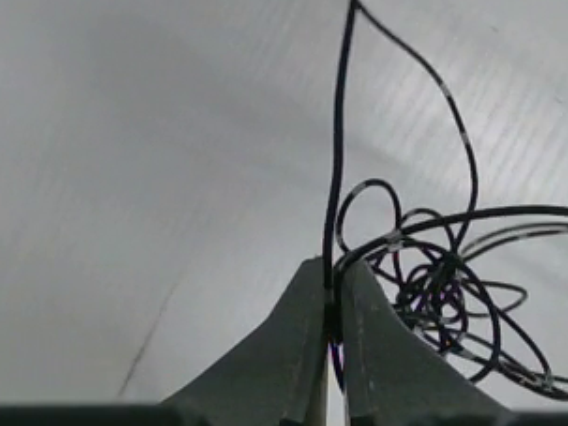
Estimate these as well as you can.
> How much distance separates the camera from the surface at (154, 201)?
268 millimetres
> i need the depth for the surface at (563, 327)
278 millimetres
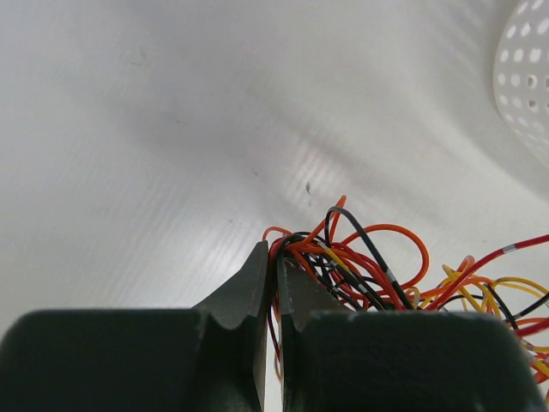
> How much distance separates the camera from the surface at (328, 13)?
171 millimetres
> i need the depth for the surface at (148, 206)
194 millimetres
